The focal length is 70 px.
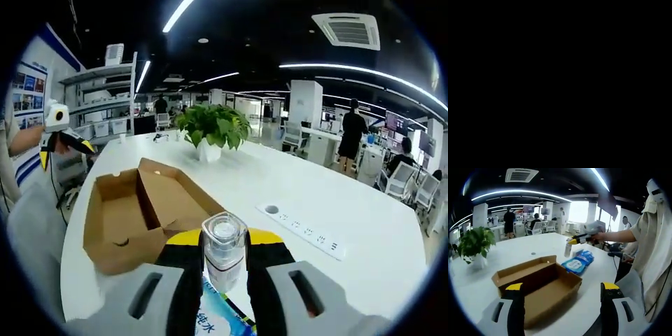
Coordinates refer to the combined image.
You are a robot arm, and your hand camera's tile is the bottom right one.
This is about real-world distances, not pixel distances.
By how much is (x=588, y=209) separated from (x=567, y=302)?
5.412 meters

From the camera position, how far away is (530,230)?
7.901 ft

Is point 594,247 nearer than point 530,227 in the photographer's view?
Yes

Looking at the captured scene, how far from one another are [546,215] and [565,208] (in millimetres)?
2495

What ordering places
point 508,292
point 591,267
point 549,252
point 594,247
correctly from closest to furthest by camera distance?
1. point 508,292
2. point 591,267
3. point 549,252
4. point 594,247

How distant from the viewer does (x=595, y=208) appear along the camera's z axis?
13.136ft

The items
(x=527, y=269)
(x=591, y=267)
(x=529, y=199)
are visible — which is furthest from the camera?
(x=529, y=199)

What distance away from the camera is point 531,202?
5.034 m

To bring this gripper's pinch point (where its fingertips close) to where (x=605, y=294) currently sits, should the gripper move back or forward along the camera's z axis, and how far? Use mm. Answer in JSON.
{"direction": "back", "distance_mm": 55}

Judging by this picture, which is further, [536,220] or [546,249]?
[536,220]

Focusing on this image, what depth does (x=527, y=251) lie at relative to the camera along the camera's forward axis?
599mm

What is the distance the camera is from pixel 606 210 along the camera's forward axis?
0.768 m

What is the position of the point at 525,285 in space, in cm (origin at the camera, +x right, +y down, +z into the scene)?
(-15.1, 13.9, 25.3)

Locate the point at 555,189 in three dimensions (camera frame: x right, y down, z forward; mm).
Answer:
(-414, -3768, 3355)

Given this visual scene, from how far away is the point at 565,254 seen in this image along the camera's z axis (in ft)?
1.453

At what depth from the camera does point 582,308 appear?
223 mm

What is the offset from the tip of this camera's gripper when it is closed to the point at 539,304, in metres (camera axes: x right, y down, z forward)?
(-0.086, 0.157, 0.097)

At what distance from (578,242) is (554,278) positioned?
232 mm

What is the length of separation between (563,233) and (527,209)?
95.63 inches

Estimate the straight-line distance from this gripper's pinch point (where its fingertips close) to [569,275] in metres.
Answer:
0.192

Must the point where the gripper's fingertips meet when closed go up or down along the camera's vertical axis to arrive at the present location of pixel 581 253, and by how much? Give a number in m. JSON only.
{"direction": "up", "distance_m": 0.033}

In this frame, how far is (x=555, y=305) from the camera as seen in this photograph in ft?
0.578

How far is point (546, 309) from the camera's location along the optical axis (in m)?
0.145

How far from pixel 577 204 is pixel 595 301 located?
19.226ft

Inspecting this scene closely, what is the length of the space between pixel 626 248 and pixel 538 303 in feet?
6.527

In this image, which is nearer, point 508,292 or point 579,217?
point 508,292

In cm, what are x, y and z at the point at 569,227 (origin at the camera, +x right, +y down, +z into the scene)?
(46.7, -162.9, 481.3)
